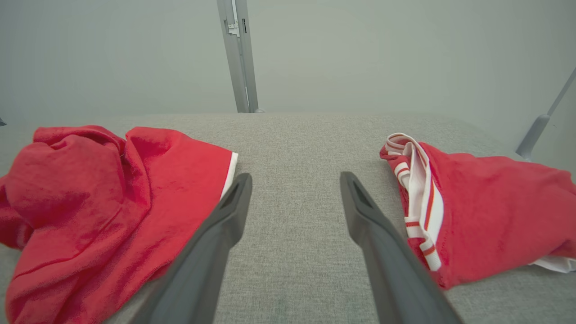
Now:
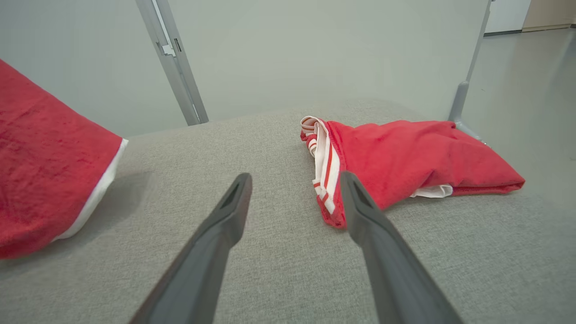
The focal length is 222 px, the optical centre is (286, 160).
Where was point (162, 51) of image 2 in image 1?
[227, 29]
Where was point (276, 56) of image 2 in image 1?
[343, 52]
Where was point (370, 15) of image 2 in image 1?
[458, 22]
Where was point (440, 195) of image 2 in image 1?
[563, 269]
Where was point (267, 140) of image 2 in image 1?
[335, 148]
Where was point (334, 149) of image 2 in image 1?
[434, 182]
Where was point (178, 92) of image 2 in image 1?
[234, 75]
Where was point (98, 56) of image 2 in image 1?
[165, 25]
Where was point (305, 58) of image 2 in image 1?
[374, 59]
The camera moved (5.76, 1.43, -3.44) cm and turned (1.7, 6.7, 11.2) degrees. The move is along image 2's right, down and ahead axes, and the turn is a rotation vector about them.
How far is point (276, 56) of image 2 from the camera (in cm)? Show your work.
Match in image 1: (343, 52)
Lens distortion: small
With the camera's turn undone = (343, 52) rotated by (-1.7, -6.7, -11.2) degrees = (295, 56)
Disparity in x = 295 - 276 = 19 px
Pixels from centre = 295 - 286 = 9 px
Depth = (focal length × move right - pixels from centre × move ahead) / disparity = (222 × 5.76 - 9 × (-3.44)) / 19 = (1278.72 - (-30.96)) / 19 = 1309.68 / 19 = 68.9 cm
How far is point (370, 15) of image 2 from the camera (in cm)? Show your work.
Match in image 1: (458, 22)
Lens distortion: too large to triangulate
Estimated depth ≈ 65.7 cm
